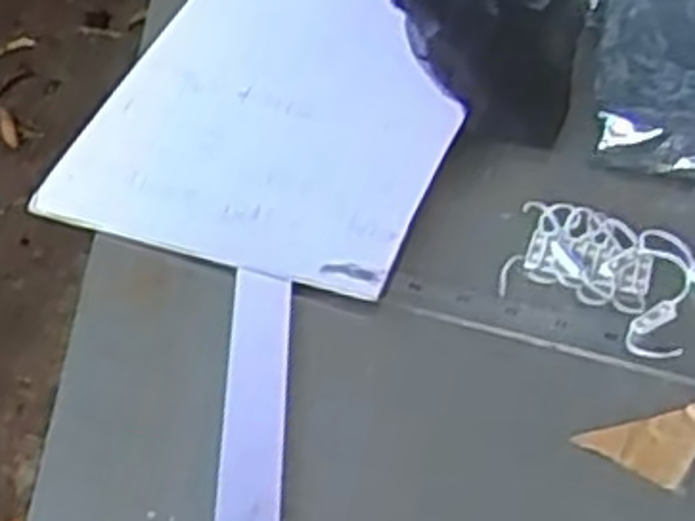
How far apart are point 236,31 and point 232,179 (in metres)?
0.139

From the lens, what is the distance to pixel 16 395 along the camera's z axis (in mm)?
1471

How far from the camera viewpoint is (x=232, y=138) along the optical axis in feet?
2.227

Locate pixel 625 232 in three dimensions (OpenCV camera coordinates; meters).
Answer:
(0.147, -0.015, 0.632)

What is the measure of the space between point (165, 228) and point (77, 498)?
168mm

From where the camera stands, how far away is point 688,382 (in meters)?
0.573

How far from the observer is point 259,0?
30.42 inches

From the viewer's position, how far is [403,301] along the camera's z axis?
60.4 centimetres

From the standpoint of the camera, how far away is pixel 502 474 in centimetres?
54.3

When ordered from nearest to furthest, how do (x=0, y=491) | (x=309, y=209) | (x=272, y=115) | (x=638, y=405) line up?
1. (x=638, y=405)
2. (x=309, y=209)
3. (x=272, y=115)
4. (x=0, y=491)

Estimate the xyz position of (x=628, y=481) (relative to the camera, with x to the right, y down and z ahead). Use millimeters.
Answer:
(128, 100, 539)

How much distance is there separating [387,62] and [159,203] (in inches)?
6.85

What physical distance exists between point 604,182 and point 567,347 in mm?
127

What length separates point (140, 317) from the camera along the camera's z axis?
0.584 meters

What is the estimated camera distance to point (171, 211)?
2.081ft

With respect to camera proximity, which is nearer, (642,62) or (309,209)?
(309,209)

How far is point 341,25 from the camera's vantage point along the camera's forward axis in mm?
742

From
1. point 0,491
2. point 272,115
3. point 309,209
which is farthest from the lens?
point 0,491

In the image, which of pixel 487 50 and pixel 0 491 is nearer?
pixel 487 50

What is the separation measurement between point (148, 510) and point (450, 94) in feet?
0.989

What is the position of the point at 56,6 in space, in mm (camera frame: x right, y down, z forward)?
(-494, -431, 1991)

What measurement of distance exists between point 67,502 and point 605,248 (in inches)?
11.98

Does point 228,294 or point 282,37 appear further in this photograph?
point 282,37
